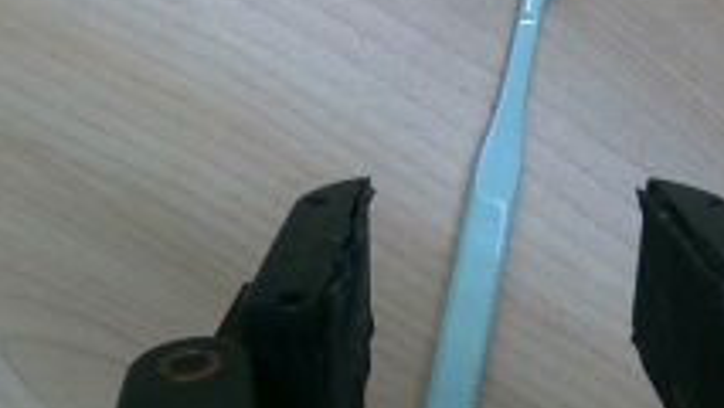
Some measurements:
**Question:** Please identify which of point 311,355 and point 137,334 is nearest the camera.
a) point 311,355
b) point 137,334
**Answer:** a

**Question:** The pale toothbrush seen at 484,277 — depth?
a) 19 cm
b) 12 cm
**Answer:** a

**Question:** How far does the camera sit from point 582,130?
a) 9 cm
b) 91 cm
c) 42 cm
d) 19 cm
**Answer:** d

**Question:** Distance of point 73,120 from camera < 10 cm?
a) Yes
b) No
**Answer:** b

**Question:** In this picture, how far from the camera is point 470,171?
a) 5 cm
b) 19 cm
c) 10 cm
**Answer:** b

**Question:** From the camera, how far is point 59,294?
a) 14 cm
b) 10 cm
c) 20 cm
d) 28 cm
**Answer:** c

**Question:** Camera distance of point 494,96?
a) 10 cm
b) 65 cm
c) 19 cm
d) 36 cm
**Answer:** c

